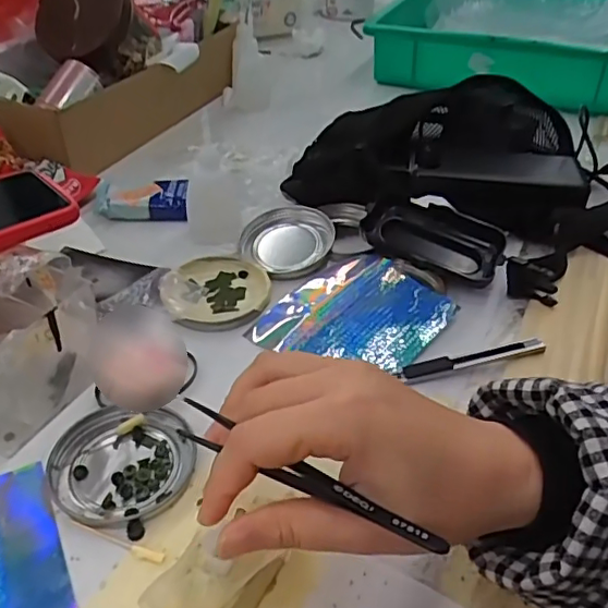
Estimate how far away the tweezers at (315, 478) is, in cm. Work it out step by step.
Edges: (182, 400), (450, 546)
Physical size across the view ≈ 12.0 cm
Size in the image = √((450 - 182)² + (546 - 400)²) = 305 px
Focal length ≈ 610 px
Distance = focal length · physical size / size in the image = 610 · 12.0 / 305 = 24.0 cm
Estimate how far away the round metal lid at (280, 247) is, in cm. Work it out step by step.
Edges: (238, 242), (334, 242)
Physical size across the view ≈ 8.1 cm
Size in the image = 334 - 238 = 96 px
Distance = focal length · physical size / size in the image = 610 · 8.1 / 96 = 51.5 cm
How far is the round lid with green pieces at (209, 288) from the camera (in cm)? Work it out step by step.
Edges: (160, 293), (270, 293)
Physical size across the view ≈ 8.4 cm
Size in the image = 270 - 160 = 110 px
Distance = focal length · physical size / size in the image = 610 · 8.4 / 110 = 46.6 cm
